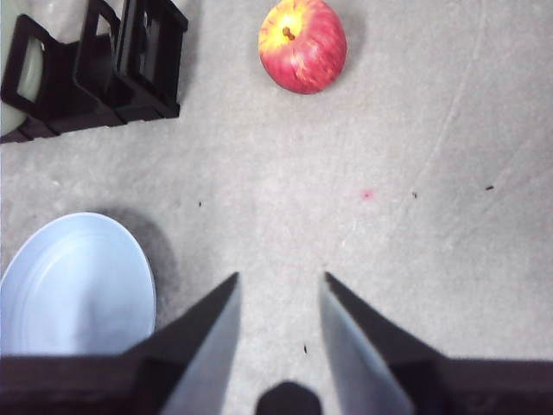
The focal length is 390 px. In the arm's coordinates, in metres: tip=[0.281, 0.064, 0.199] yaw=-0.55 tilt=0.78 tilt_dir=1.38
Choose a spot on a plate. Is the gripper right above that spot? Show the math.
Plate: at (73, 286)
Going straight down, the gripper lands at: (362, 319)
Gap right in the picture ≈ -0.301 m
Gap up in the picture ≈ 0.037 m
Picture right, in the arm's axes = (cos(yaw), sin(yaw)) = (cos(-0.55), sin(-0.55)) = (0.853, -0.523)
Picture up, in the arm's axes = (-sin(yaw), cos(yaw)) = (0.523, 0.853)
Move = gap right * picture right + gap up * picture up = -0.301 * (0.853, -0.523) + 0.037 * (0.523, 0.853) = (-0.237, 0.189) m
Target = tip + move = (0.281, 0.064) + (-0.237, 0.189) = (0.044, 0.253) m
Length of the move = sqrt((-0.237)^2 + 0.189^2) = 0.303 m
Lined up (within 0.02 m)? 0.303 >= 0.02, so no
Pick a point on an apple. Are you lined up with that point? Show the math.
Apple: at (302, 45)
Going straight down, the gripper lands at: (362, 319)
Gap right in the picture ≈ -0.024 m
Gap up in the picture ≈ 0.206 m
Picture right, in the arm's axes = (cos(yaw), sin(yaw)) = (cos(-0.55), sin(-0.55)) = (0.853, -0.523)
Picture up, in the arm's axes = (-sin(yaw), cos(yaw)) = (0.523, 0.853)
Move = gap right * picture right + gap up * picture up = -0.024 * (0.853, -0.523) + 0.206 * (0.523, 0.853) = (0.087, 0.188) m
Target = tip + move = (0.281, 0.064) + (0.087, 0.188) = (0.368, 0.252) m
Length of the move = sqrt(0.087^2 + 0.188^2) = 0.207 m
Lined up (within 0.02 m)? 0.207 >= 0.02, so no
